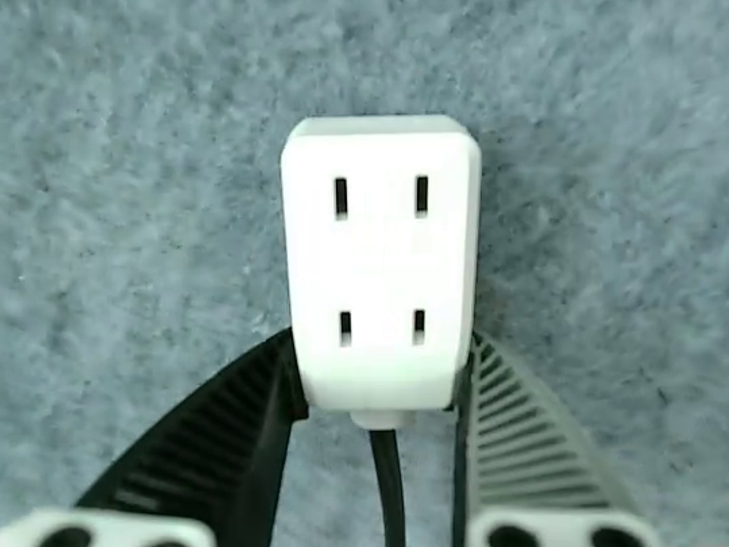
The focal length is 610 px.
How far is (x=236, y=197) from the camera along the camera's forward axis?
13.9cm

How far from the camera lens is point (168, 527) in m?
0.075

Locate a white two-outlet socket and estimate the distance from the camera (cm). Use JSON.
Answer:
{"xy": [380, 255], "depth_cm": 10.5}

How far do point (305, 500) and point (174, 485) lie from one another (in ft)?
0.313

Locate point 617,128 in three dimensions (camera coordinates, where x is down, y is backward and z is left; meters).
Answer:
(-0.031, -0.131, -0.053)

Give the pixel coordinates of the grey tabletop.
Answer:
(83,134)

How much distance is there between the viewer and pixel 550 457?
91 millimetres

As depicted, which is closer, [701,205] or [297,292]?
[297,292]

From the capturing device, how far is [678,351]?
15.4 cm

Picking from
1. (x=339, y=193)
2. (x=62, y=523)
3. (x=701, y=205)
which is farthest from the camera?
(x=701, y=205)

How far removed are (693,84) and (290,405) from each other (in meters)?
0.104

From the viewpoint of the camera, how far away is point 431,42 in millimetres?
125

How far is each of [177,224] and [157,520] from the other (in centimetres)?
8.1

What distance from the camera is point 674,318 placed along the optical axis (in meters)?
0.150

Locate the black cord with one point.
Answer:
(386, 499)

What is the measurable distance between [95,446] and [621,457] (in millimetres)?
144

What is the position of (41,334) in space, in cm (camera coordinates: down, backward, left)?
(1.6, -15.7, 8.3)

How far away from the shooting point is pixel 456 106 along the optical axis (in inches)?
5.13

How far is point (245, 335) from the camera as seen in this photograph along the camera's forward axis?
6.10 inches

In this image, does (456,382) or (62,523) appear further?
(456,382)
